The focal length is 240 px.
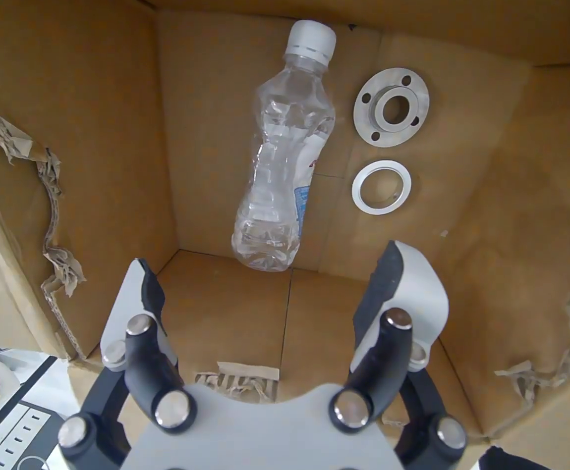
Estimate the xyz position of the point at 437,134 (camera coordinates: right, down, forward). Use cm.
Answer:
(12.7, -8.3, 19.8)

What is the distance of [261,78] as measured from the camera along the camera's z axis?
0.193m

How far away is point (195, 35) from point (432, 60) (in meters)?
0.186

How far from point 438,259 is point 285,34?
0.255 m

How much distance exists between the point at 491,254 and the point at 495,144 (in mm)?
93

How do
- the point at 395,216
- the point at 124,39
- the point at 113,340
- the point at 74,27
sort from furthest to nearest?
the point at 395,216 > the point at 124,39 > the point at 74,27 > the point at 113,340

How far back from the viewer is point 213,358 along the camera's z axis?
17.5cm

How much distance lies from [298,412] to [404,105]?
21.7 cm

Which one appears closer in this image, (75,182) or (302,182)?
(75,182)

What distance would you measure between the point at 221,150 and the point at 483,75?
0.223 metres

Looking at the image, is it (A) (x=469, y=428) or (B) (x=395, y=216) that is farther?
(B) (x=395, y=216)

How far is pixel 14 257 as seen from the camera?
108 millimetres

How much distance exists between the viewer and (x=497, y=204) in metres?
0.195

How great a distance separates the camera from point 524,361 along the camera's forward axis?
144mm

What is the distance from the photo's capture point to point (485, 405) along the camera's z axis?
16.6 cm

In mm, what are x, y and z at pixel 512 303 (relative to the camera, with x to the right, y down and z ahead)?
(162, 50, 167)

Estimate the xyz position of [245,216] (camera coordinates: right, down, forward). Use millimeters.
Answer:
(-36, -13, 208)

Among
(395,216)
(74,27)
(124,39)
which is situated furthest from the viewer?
(395,216)

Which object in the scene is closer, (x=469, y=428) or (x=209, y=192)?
(x=469, y=428)

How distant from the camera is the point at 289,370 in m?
0.177

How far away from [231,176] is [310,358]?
0.179 metres

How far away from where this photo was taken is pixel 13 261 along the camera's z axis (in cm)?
10.8

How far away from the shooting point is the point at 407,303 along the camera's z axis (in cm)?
8.0
